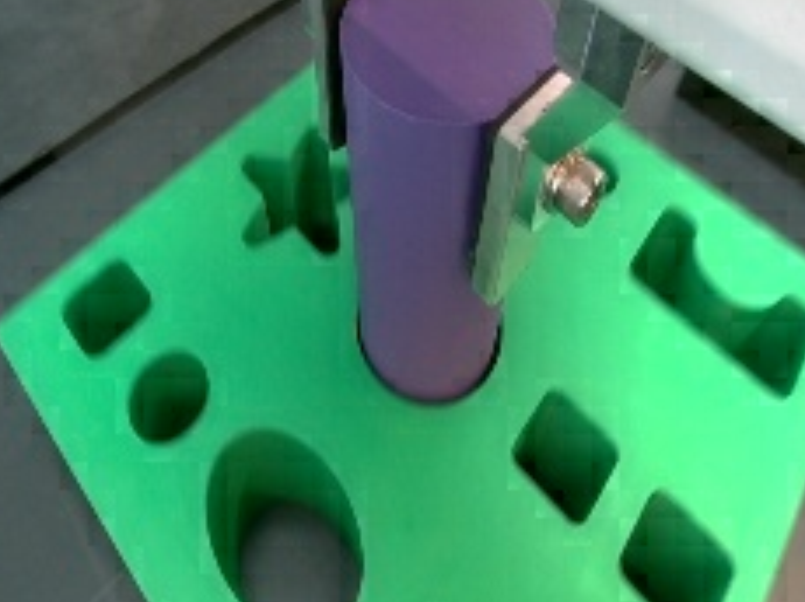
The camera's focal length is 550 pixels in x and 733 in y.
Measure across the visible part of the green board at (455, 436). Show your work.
Physical size ≈ 25.8 cm
Edges: (16, 364), (804, 494)
Apparent size = √((804 − 16)² + (494 − 364)²) = 799 px
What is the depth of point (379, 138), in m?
0.12
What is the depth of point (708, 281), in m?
0.20
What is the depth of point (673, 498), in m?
0.17
